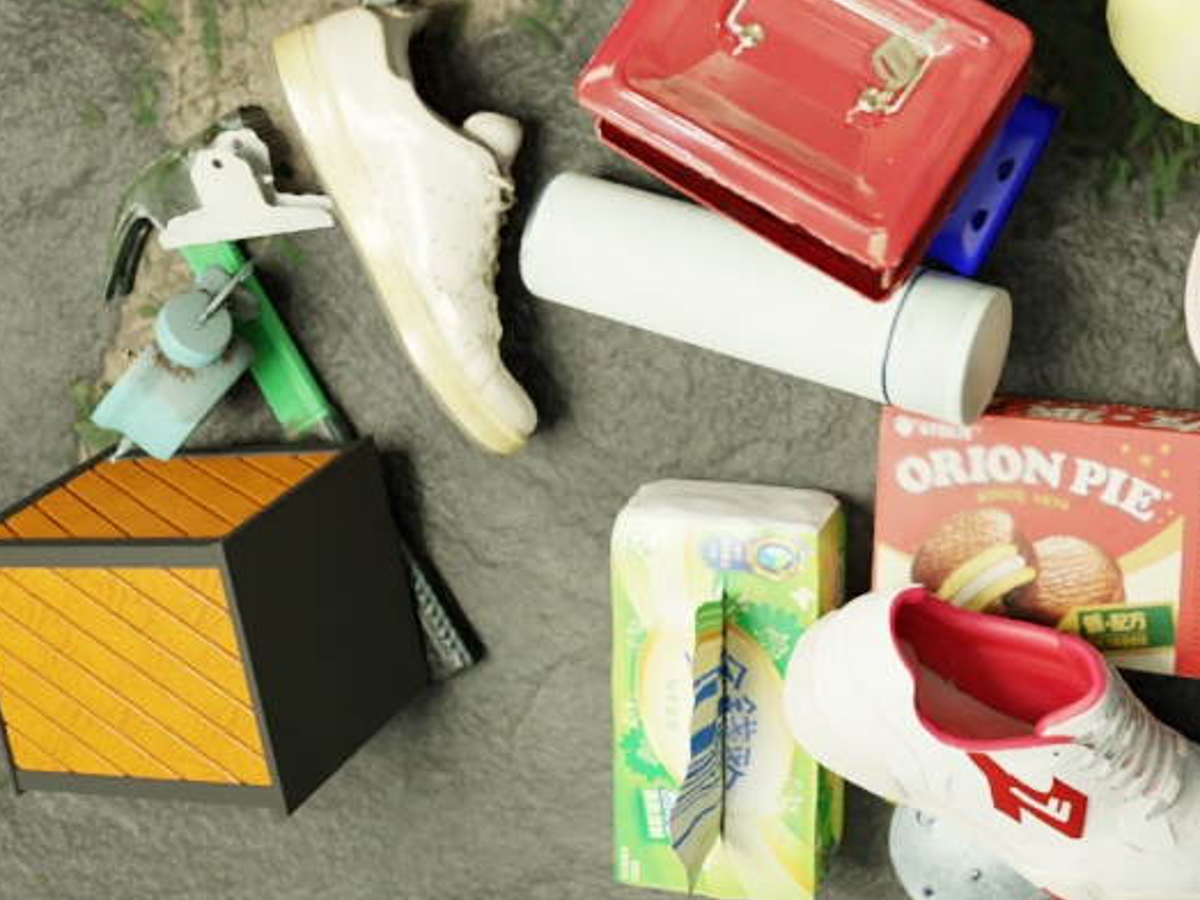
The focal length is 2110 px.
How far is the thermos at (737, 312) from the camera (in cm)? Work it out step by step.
Edges: (524, 228), (1002, 367)
Physical size across the view ≈ 23.6 cm
Apparent size = √((1002 − 524)² + (367 − 228)²) = 498 px
Distance from the camera = focal length × physical size ÷ apparent size = 2110 × 23.6 ÷ 498 = 100.0 cm
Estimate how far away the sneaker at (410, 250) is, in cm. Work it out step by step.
Edges: (327, 16), (536, 430)
Physical size across the view ≈ 23.5 cm
Apparent size = √((536 − 327)² + (430 − 16)²) = 464 px
Distance from the camera = focal length × physical size ÷ apparent size = 2110 × 23.5 ÷ 464 = 106.9 cm
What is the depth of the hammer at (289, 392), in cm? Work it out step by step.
Edges: (237, 109), (442, 678)
Physical size across the view ≈ 32.5 cm
Apparent size = √((442 − 237)² + (678 − 109)²) = 605 px
Distance from the camera = focal length × physical size ÷ apparent size = 2110 × 32.5 ÷ 605 = 113.3 cm
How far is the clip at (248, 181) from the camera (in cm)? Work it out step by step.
Edges: (158, 238), (333, 212)
Physical size across the view ≈ 9.3 cm
Apparent size = √((333 − 158)² + (238 − 212)²) = 177 px
Distance from the camera = focal length × physical size ÷ apparent size = 2110 × 9.3 ÷ 177 = 110.9 cm
